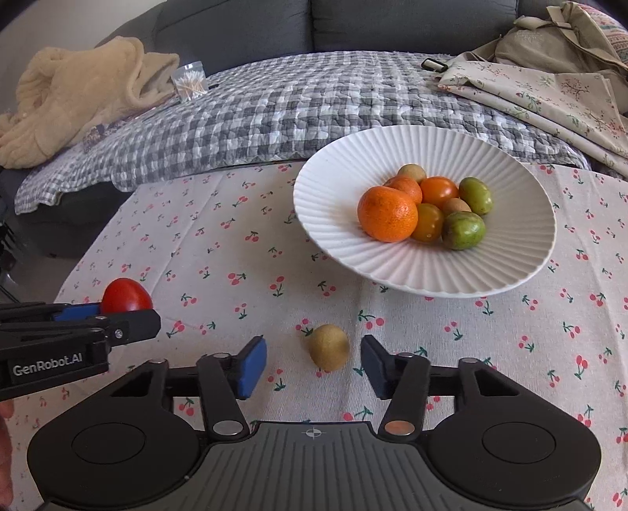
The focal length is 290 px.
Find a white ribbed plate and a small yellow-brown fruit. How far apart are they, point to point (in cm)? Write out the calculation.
White ribbed plate: pixel (393, 267), depth ~ 17.7 cm
Small yellow-brown fruit: pixel (329, 352), depth ~ 16.4 cm
Gap in the image plane ~ 6.3 cm
Depth gap = 17.7 - 16.4 = 1.3 cm
Total distance = sqrt(gap in the image plane**2 + depth gap**2) = sqrt(6.3**2 + 1.3**2) = 6.4 cm
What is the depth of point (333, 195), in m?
0.237
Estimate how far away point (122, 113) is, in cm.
66.2
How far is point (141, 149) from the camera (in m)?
0.409
